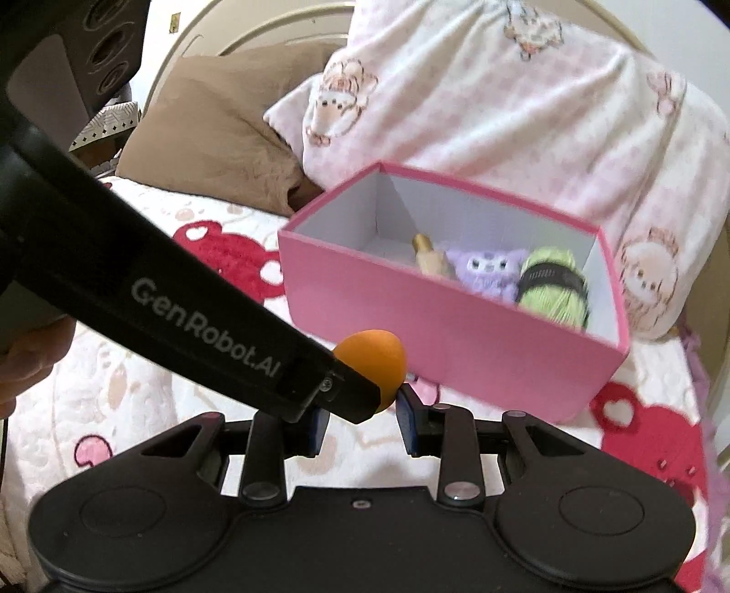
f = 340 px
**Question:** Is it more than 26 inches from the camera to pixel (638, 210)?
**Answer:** No

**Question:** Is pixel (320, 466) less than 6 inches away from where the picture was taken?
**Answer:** No

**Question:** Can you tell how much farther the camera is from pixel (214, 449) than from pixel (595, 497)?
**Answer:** 1.1 inches farther.

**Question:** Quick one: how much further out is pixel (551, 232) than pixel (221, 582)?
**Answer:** Just about 12.3 inches.

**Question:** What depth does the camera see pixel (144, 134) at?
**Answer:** It's roughly 23.9 inches from the lens.

